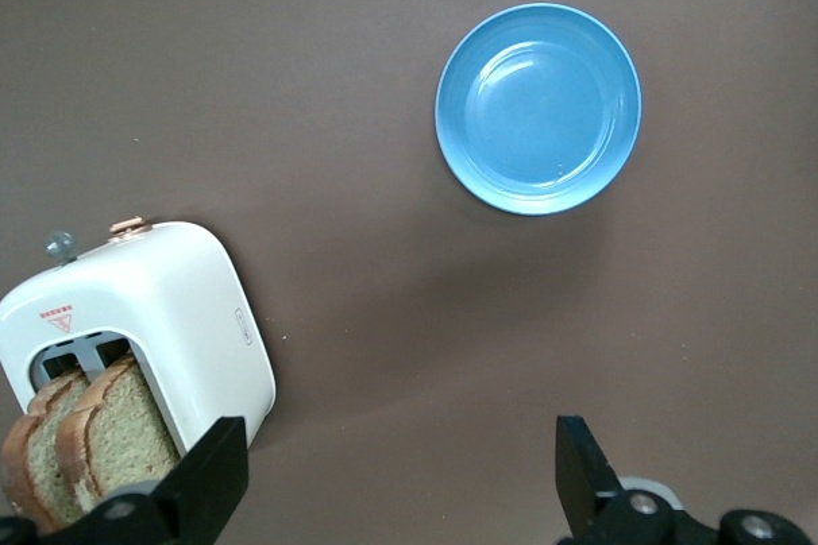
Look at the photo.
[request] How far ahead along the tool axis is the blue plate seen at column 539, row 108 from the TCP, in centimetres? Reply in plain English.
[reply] Looking down the gripper's axis, the fingertips are behind the blue plate seen at column 539, row 108 by 36.7 centimetres.
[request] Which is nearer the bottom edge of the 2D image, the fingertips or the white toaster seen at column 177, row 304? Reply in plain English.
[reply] The fingertips are closer to the bottom edge than the white toaster seen at column 177, row 304.
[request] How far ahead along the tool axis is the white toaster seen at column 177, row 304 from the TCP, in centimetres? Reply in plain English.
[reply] Looking down the gripper's axis, the fingertips are behind the white toaster seen at column 177, row 304 by 24.5 centimetres.
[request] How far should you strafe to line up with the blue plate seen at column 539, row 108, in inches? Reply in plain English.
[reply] The side-to-side move that centers the gripper on the blue plate seen at column 539, row 108 is 4.4 inches right.
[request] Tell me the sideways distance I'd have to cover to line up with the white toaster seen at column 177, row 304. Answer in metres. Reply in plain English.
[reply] The horizontal offset in the image from the tool tip to the white toaster seen at column 177, row 304 is 0.195 metres left.
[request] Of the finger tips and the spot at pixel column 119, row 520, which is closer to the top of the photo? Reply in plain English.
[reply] The finger tips are closer to the top edge than the spot at pixel column 119, row 520.
